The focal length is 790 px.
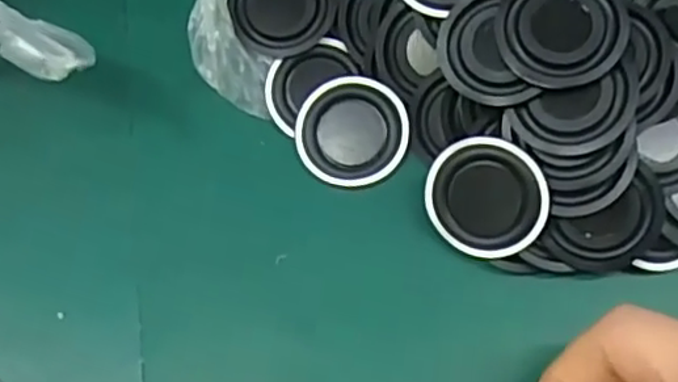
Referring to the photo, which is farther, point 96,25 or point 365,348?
point 96,25

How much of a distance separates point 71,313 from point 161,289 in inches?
1.20

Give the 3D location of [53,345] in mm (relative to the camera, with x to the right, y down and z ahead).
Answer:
(-94, 51, 257)

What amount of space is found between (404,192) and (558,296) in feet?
0.200

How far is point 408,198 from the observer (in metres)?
0.268

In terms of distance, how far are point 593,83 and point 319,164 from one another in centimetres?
9.4

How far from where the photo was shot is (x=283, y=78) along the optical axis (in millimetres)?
282

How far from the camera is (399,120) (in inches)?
10.78

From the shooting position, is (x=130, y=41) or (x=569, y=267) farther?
(x=130, y=41)

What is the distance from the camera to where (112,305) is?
0.261 metres

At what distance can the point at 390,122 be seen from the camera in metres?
0.274

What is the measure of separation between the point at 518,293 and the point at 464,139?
5.3 cm

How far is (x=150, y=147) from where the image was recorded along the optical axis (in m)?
0.279

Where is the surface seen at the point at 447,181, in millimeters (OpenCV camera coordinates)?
(35, -3, 255)

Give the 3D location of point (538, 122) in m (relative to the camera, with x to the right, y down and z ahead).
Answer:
(0.061, -0.021, 0.243)

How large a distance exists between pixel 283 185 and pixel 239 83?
1.57 inches

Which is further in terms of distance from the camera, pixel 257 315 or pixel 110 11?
pixel 110 11

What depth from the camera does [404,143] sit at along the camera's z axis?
0.273 meters

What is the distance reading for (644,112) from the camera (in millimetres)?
245

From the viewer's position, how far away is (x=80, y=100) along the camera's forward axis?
0.930ft

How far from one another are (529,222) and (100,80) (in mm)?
160
